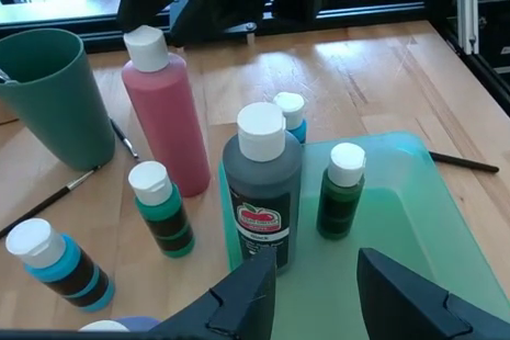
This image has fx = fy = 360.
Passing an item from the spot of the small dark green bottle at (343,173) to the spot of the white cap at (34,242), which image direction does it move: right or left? left
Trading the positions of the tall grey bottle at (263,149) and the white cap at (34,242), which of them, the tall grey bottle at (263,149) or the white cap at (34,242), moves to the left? the tall grey bottle
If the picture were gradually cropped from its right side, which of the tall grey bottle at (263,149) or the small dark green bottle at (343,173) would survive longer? the tall grey bottle
